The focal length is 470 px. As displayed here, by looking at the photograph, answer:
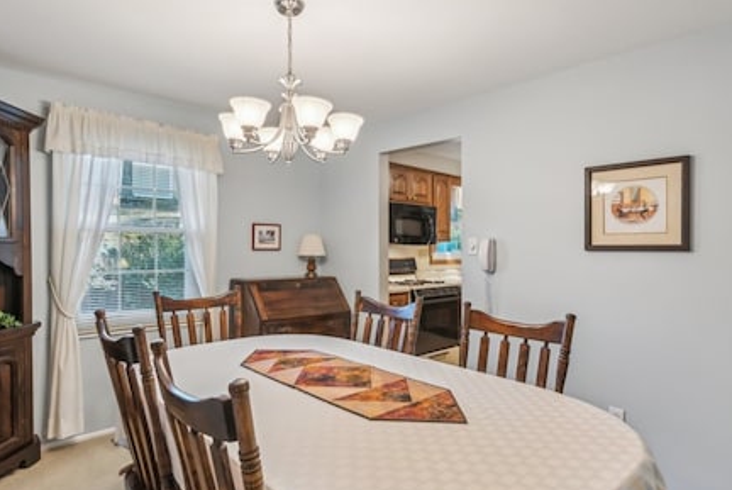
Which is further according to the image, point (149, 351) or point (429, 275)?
point (429, 275)

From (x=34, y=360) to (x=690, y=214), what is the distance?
12.3ft

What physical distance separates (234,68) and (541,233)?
2.09 metres

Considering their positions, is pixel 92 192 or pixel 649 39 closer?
pixel 649 39

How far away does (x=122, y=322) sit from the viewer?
3.15 meters

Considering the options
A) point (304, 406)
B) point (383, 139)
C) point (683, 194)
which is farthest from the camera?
point (383, 139)

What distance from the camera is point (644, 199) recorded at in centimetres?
253

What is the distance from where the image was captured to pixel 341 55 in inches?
101

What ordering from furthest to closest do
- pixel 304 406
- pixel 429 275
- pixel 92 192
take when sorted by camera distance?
pixel 429 275
pixel 92 192
pixel 304 406

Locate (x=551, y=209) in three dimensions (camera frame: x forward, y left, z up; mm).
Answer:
(2895, -1106, 211)

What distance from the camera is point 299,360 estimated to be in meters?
2.05

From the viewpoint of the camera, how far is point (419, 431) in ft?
4.30

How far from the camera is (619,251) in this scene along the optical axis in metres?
2.61

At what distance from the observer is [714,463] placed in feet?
7.60

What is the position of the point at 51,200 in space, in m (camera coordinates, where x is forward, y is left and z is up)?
(2.81, 1.99, 0.28)

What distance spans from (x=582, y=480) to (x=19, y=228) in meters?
2.93

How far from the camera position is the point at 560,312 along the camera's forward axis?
112 inches

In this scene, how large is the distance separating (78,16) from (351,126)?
1360 millimetres

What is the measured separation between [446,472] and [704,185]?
207 cm

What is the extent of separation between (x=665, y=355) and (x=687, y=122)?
1161mm

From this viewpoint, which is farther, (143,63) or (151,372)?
(143,63)

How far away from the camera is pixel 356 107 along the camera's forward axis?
351 cm

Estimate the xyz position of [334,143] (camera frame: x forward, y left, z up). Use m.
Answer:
(2.05, 0.14, 0.44)
